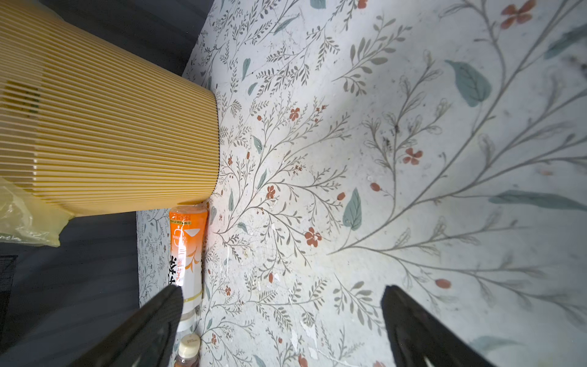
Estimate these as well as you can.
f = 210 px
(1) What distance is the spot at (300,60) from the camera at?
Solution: The range from the camera to the spot at (300,60) is 9.0 in.
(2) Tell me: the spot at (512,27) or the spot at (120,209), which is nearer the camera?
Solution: Measured from the camera, the closer of the spot at (512,27) and the spot at (120,209) is the spot at (512,27).
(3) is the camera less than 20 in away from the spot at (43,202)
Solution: yes
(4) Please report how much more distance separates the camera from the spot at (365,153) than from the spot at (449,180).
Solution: The spot at (365,153) is more remote from the camera than the spot at (449,180) by 1.6 in.
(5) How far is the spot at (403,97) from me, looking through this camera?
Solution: The camera's distance to the spot at (403,97) comes out to 6.1 in.
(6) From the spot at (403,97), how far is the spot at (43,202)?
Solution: The Euclidean distance from the spot at (403,97) to the spot at (43,202) measures 14.0 in.
